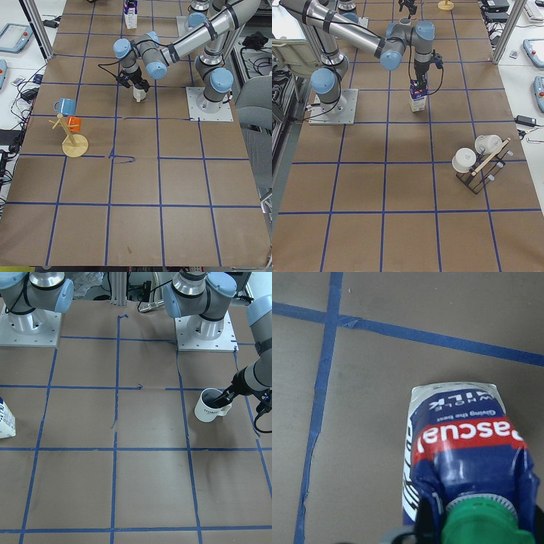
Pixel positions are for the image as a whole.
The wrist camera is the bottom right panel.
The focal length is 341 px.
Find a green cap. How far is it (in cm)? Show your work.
Location: (479, 534)
Edges: (443, 529), (521, 529)
Apparent span = 521 - 443 = 78 px
True span: about 3.1 cm
Distance from the camera = focal length * true span / apparent span = 341 * 3.1 / 78 = 13.6 cm
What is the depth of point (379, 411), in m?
0.307
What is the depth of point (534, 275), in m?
0.291
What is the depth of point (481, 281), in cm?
29.0
